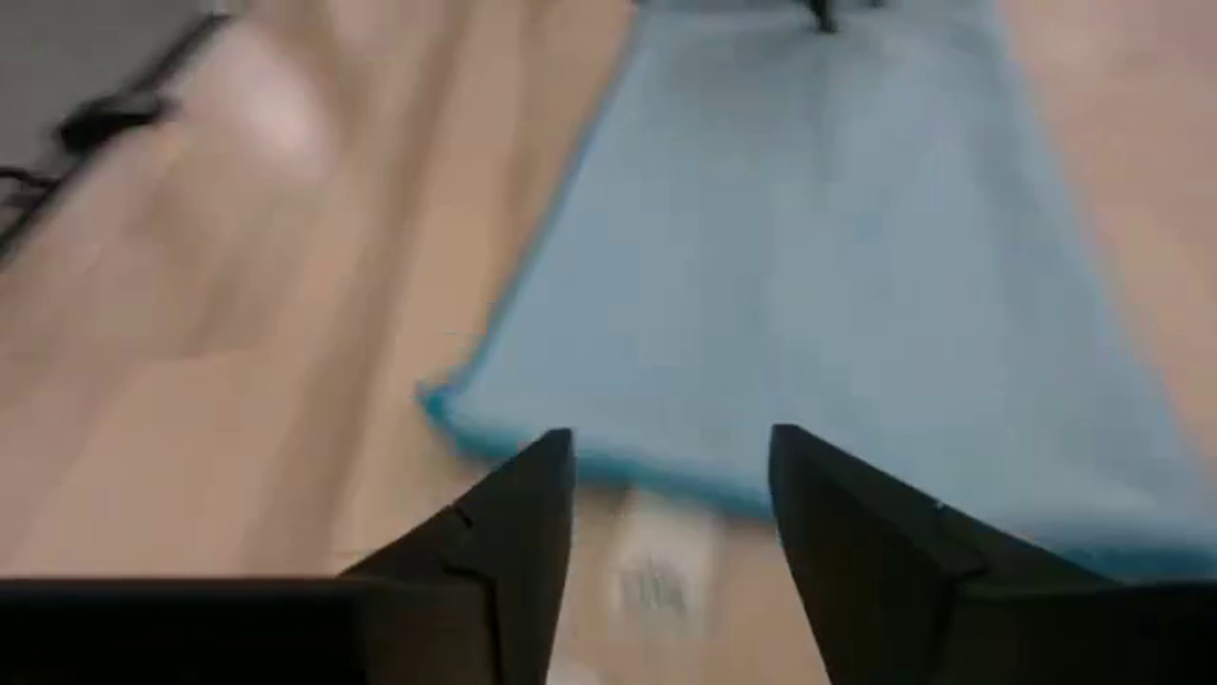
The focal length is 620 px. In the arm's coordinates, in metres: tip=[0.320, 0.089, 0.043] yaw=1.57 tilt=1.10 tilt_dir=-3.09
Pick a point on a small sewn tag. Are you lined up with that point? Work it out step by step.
Small sewn tag: at (670, 531)
Spot straight below the gripper: (681, 583)
Error right in the picture ≈ -0.002 m
Error up in the picture ≈ 0.014 m
Picture right, in the arm's axes = (cos(yaw), sin(yaw)) = (cos(1.57), sin(1.57)) = (0.001, 1.000)
Picture up, in the arm's axes = (-sin(yaw), cos(yaw)) = (-1.000, 0.001)
Move = error right · picture right + error up · picture up = -0.002 · (0.001, 1.000) + 0.014 · (-1.000, 0.001) = (-0.014, -0.002) m
New position = tip + move = (0.320, 0.089) + (-0.014, -0.002) = (0.306, 0.087) m
Distance to move = √((-0.014)² + (-0.002)²) = 0.014 m
Lined up (within 0.02 m)? 0.014 < 0.02, so yes
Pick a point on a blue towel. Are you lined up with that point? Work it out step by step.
Blue towel: at (809, 265)
Spot straight below the gripper: (681, 583)
Error right in the picture ≈ 0.056 m
Error up in the picture ≈ 0.115 m
Picture right, in the arm's axes = (cos(yaw), sin(yaw)) = (cos(1.57), sin(1.57)) = (0.001, 1.000)
Picture up, in the arm's axes = (-sin(yaw), cos(yaw)) = (-1.000, 0.001)
Move = error right · picture right + error up · picture up = 0.056 · (0.001, 1.000) + 0.115 · (-1.000, 0.001) = (-0.115, 0.056) m
New position = tip + move = (0.320, 0.089) + (-0.115, 0.056) = (0.205, 0.145) m
Distance to move = √((-0.115)² + 0.056²) = 0.128 m
Lined up (within 0.02 m)? 0.128 ≥ 0.02, so no
